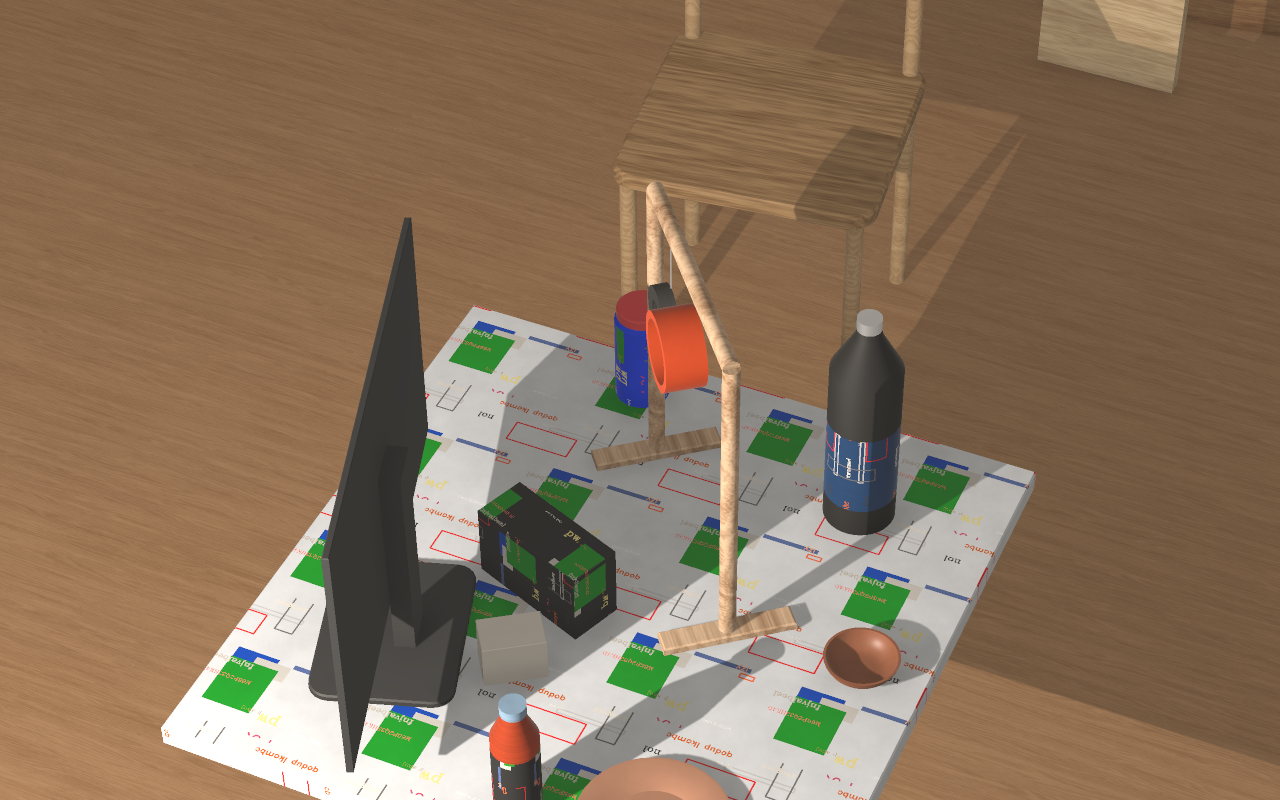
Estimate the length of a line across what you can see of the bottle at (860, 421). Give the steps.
Actual size: about 8.5 cm
Edges: (827, 419), (900, 424)
Size in the image = sqrt((900 - 827)^2 + (424 - 419)^2) = 73 px
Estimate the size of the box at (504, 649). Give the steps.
Actual size: about 7.8 cm
Edges: (478, 653), (546, 643)
Size in the image = sqrt((546 - 478)^2 + (653 - 643)^2) = 69 px
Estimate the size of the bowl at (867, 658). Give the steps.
Actual size: about 8.8 cm
Edges: (823, 658), (900, 658)
Size in the image = 900 - 823 = 77 px
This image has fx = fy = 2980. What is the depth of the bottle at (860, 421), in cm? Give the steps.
Depth = focal length * actual size / size in the image = 2980 * 8.5 / 73 = 347.0 cm
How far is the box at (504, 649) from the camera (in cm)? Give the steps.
Depth = focal length * actual size / size in the image = 2980 * 7.8 / 69 = 336.9 cm
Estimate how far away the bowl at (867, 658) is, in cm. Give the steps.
Depth = focal length * actual size / size in the image = 2980 * 8.8 / 77 = 340.6 cm
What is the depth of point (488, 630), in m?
3.390
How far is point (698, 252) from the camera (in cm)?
536.8
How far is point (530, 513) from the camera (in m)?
3.469
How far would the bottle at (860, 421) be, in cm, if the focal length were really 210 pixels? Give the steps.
Depth = focal length * actual size / size in the image = 210 * 8.5 / 73 = 24.5 cm
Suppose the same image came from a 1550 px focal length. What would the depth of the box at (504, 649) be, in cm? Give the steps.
Depth = focal length * actual size / size in the image = 1550 * 7.8 / 69 = 175.2 cm
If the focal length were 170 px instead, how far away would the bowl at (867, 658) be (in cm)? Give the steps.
Depth = focal length * actual size / size in the image = 170 * 8.8 / 77 = 19.4 cm
